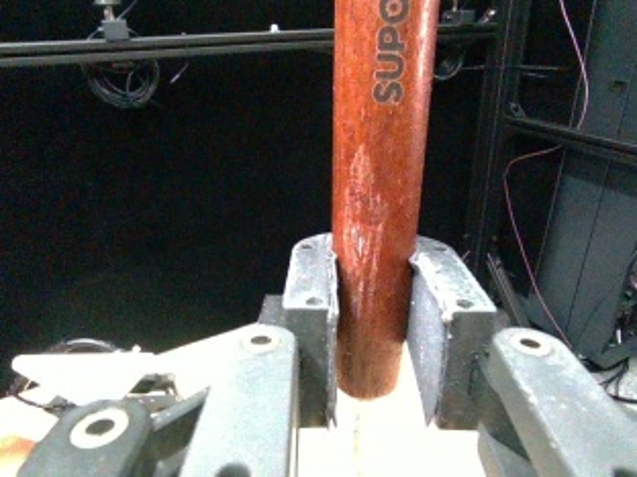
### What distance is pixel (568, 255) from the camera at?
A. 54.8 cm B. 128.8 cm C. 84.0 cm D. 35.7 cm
B

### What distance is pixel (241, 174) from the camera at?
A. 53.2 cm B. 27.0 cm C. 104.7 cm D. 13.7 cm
C

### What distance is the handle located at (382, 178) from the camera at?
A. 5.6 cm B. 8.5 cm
B

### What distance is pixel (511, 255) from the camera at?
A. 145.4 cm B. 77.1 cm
A

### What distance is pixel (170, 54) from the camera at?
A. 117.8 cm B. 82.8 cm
B

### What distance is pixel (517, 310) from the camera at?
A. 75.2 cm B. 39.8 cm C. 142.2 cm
C

